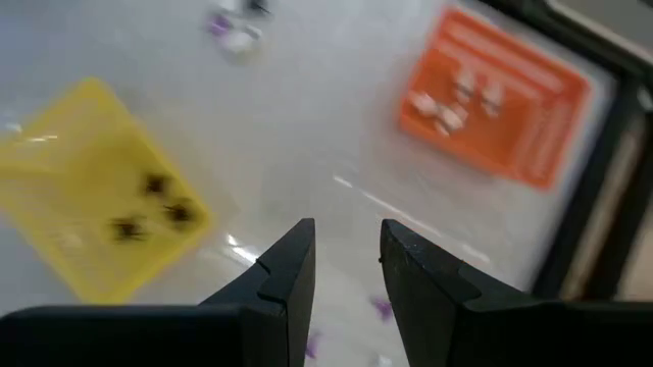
Query: To grab the yellow basket at (103, 207), do I steer left or right?
Result: Looks like left.
Query: The gripper must shift which way to line up with the black spider at (128, 227), left or right?
Result: Left.
Query: With 78 mm more along my pointing direction, would I still be short of the black spider at (128, 227)? (Y/N)
Result: Y
Query: what's the forward distance to the yellow basket at (103, 207) from the fingertips along the approach axis
Result: Approx. 178 mm.
